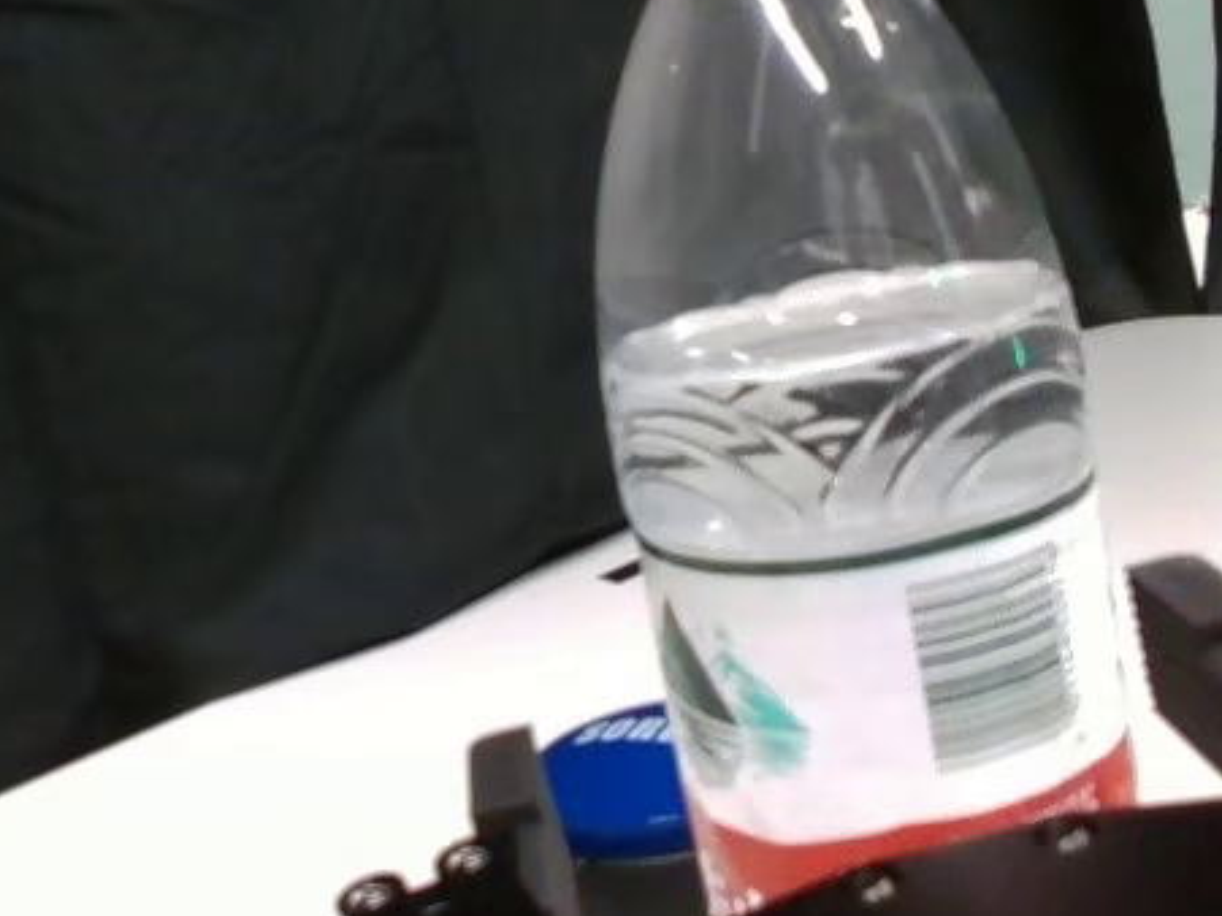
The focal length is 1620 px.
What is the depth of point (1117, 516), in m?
0.558
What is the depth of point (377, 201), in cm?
58.3
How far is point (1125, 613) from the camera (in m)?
0.474
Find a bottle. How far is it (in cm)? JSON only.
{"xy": [844, 478], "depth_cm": 20.2}
